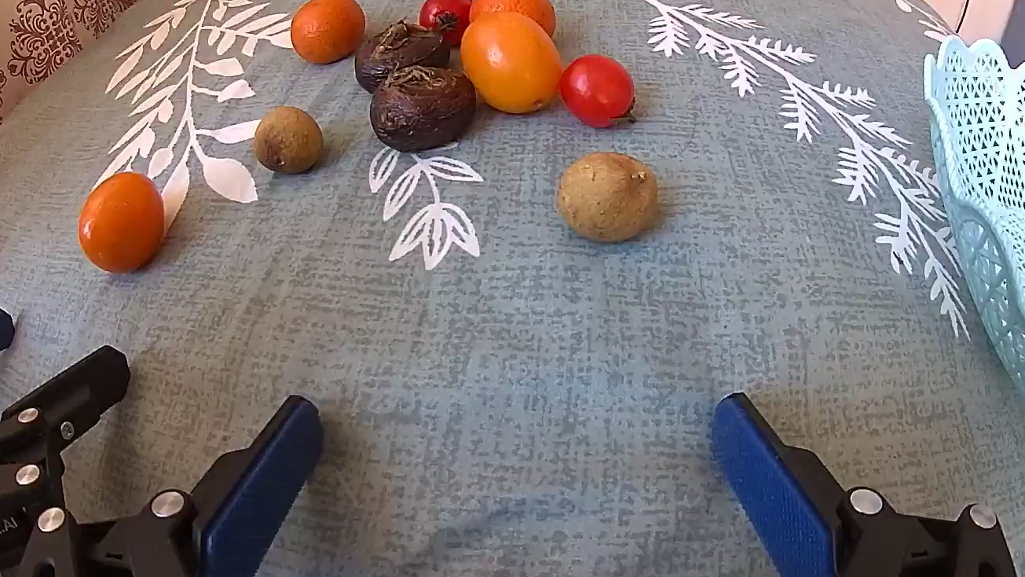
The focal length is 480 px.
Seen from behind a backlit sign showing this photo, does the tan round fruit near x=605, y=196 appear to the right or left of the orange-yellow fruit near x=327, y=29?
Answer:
left
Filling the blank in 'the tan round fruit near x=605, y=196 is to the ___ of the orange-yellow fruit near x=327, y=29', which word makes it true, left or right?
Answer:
right
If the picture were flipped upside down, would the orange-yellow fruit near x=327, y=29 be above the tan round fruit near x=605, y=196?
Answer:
no
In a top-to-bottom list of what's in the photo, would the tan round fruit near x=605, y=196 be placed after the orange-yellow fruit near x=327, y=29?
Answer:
yes
